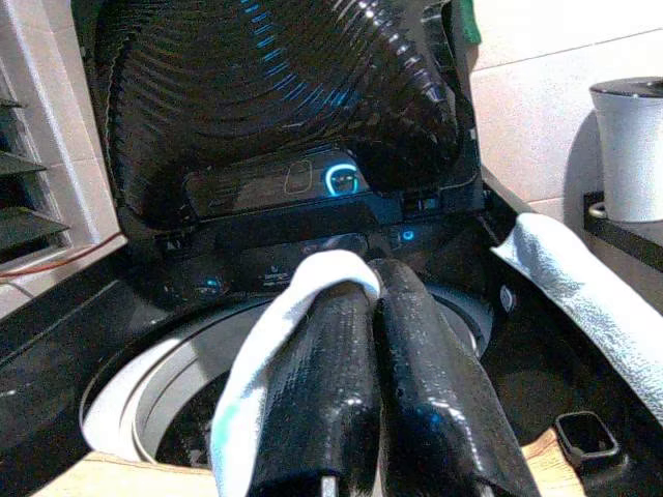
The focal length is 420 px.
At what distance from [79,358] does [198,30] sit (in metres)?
0.426

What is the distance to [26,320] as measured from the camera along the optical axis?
50.3cm

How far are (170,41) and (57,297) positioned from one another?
365mm

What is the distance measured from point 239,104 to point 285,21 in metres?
0.113

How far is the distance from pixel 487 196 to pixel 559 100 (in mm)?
414

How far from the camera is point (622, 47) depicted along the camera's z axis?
74.9cm

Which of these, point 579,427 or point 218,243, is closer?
point 579,427

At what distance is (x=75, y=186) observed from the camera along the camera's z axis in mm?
1099

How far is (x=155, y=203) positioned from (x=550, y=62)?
29.26 inches

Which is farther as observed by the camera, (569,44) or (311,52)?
(569,44)

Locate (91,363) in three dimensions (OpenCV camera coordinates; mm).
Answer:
(-286, 145, 507)

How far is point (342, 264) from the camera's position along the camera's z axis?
0.265 ft

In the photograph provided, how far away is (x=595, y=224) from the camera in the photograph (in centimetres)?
80.1

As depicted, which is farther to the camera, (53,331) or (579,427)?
(53,331)

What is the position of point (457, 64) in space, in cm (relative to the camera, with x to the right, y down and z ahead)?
(15.4, -21.4, 49.5)

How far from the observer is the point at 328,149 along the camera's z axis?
21.47 inches

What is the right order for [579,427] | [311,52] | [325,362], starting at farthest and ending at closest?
[311,52]
[579,427]
[325,362]

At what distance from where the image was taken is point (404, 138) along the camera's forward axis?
20.24 inches

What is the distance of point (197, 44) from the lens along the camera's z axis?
0.522m

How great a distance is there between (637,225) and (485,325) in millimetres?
440

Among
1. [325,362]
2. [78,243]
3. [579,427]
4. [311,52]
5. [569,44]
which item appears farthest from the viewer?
[78,243]

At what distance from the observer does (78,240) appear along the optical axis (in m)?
1.166

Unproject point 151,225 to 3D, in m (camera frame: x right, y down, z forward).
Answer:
(-0.272, -0.030, 0.646)
